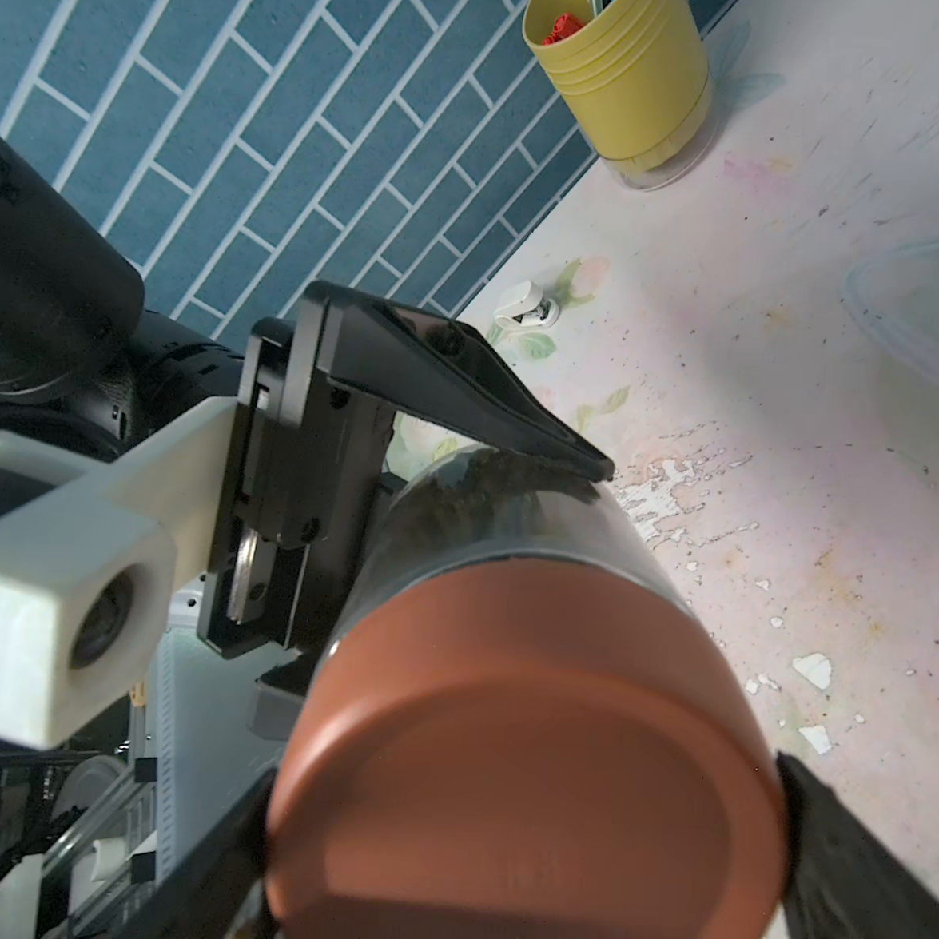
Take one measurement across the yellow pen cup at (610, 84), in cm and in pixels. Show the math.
Physical size ≈ 13.2 cm
Edges: (553, 84), (713, 84)
Size in pixels = 713 - 553 = 160 px
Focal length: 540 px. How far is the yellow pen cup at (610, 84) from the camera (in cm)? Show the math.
Distance = focal length × physical size / size in pixels = 540 × 13.2 / 160 = 44.5 cm
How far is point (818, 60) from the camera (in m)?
0.46
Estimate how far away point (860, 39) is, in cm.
44.3
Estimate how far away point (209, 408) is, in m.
0.15
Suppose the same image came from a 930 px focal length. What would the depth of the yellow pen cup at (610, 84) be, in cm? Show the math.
Distance = focal length × physical size / size in pixels = 930 × 13.2 / 160 = 76.7 cm
